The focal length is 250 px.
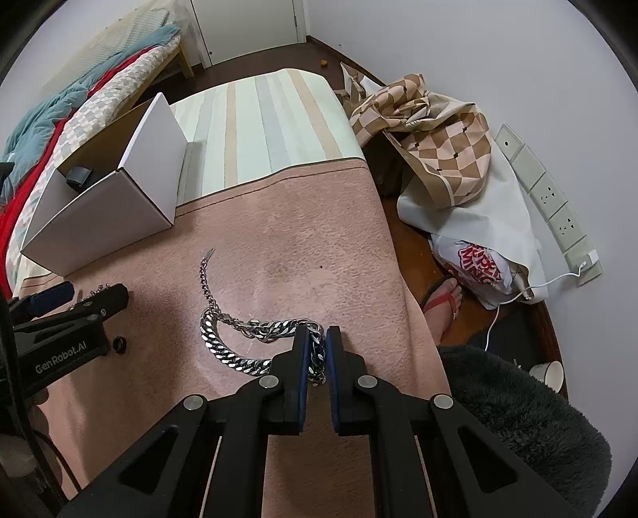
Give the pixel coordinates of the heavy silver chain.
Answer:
[224, 354]

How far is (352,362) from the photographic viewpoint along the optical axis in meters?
0.089

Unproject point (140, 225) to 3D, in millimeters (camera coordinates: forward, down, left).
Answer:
(150, -34, 135)

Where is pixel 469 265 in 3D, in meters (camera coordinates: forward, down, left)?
(0.437, -0.009, -0.313)

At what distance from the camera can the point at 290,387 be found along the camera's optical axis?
7.5 cm

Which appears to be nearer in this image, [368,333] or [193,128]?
[368,333]

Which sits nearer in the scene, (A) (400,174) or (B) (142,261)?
(B) (142,261)

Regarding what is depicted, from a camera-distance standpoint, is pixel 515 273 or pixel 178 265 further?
pixel 515 273

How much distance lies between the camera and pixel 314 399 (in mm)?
115

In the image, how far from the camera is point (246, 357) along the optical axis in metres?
0.126

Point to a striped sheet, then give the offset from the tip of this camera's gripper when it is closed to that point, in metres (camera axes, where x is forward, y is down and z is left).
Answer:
[271, 120], offset (0.077, -0.184, 0.046)

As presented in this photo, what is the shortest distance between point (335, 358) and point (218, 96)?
33.4 centimetres

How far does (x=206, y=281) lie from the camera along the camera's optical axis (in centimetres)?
14.5

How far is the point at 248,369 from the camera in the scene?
0.122 metres

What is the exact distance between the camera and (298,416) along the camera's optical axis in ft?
0.207

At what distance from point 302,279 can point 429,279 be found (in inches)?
20.96

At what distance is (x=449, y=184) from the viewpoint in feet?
1.392

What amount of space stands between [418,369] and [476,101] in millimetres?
748

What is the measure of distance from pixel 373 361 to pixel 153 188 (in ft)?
0.590
